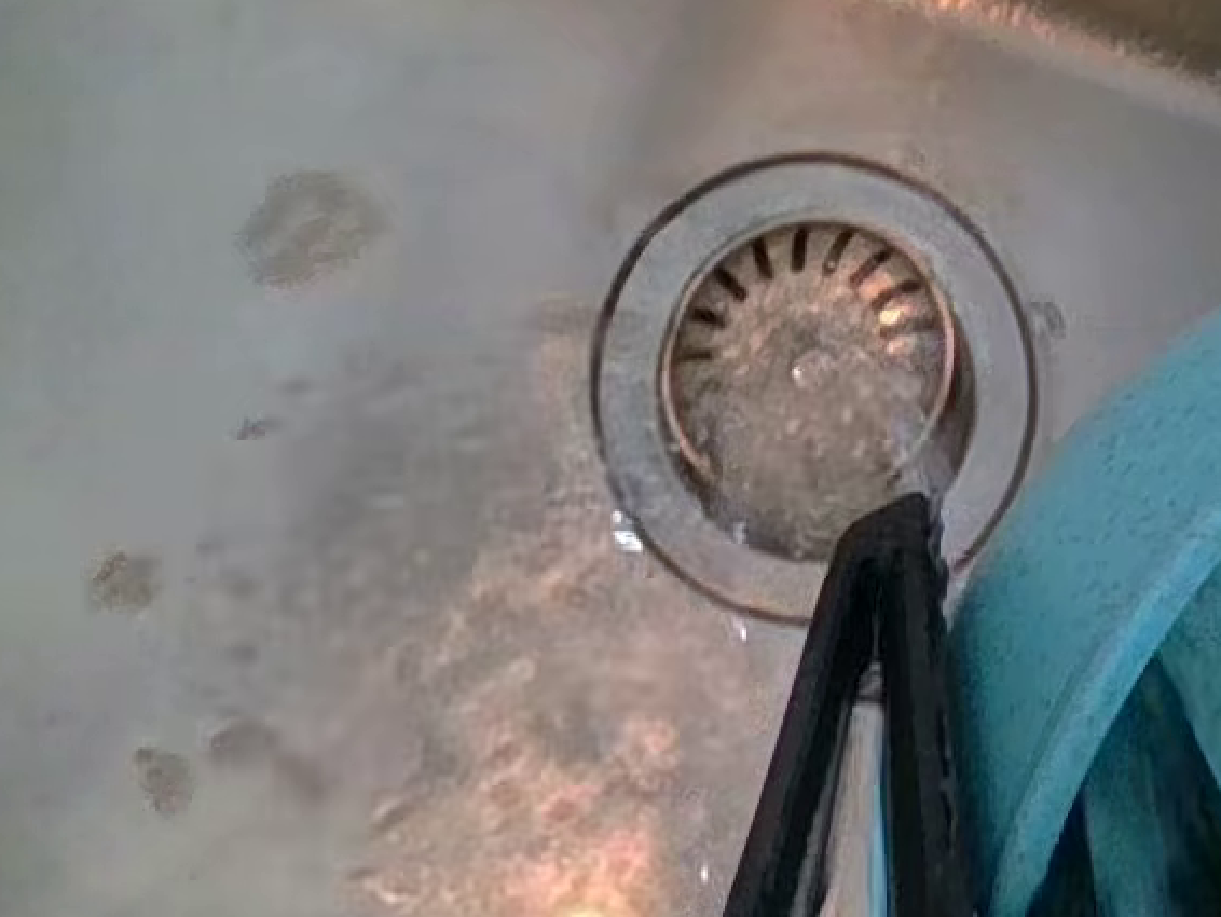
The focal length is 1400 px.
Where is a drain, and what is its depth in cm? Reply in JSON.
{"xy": [812, 339], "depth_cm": 34.1}
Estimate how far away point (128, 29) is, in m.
0.290
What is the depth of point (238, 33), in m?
0.296
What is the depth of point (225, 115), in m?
0.298
